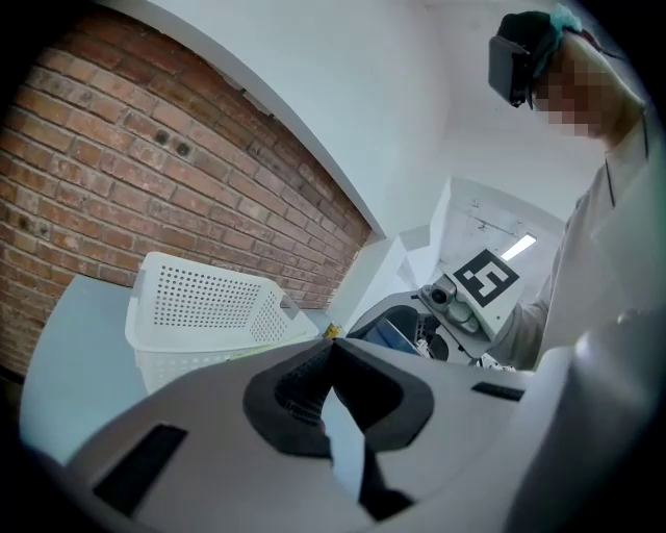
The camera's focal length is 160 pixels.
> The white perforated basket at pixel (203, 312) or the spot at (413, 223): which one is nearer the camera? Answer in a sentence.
The white perforated basket at pixel (203, 312) is nearer.
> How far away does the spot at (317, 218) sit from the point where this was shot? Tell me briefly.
71.8cm from the camera.
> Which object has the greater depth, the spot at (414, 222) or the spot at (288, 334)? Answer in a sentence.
It would be the spot at (414, 222).
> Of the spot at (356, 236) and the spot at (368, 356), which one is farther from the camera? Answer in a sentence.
I think the spot at (356, 236).
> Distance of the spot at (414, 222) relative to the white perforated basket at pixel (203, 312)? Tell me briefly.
Somewhere around 116.0cm.
